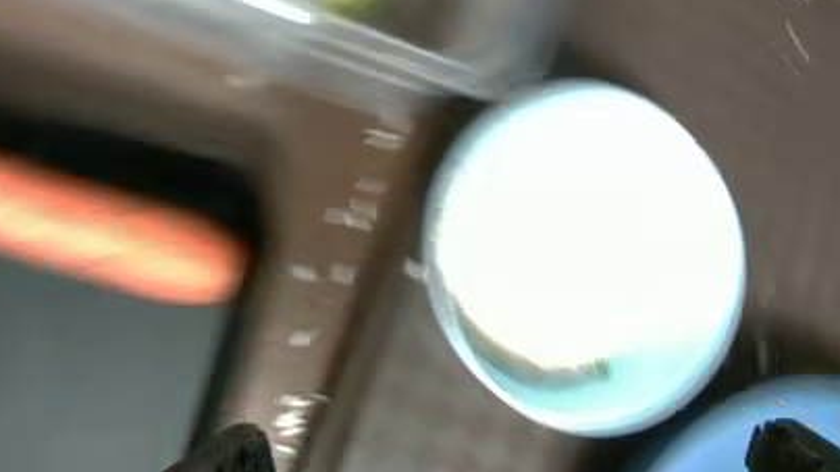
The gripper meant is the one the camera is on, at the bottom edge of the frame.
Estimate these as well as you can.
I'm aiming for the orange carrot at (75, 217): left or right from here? My answer: left.
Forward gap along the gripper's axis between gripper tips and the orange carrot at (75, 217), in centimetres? Approx. 11.1 cm.
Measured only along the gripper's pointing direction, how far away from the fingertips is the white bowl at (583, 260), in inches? 6.4 in along the approach axis.
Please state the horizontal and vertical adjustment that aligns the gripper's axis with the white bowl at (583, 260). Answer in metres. It's 0.028 m to the right and 0.062 m down in the gripper's frame.
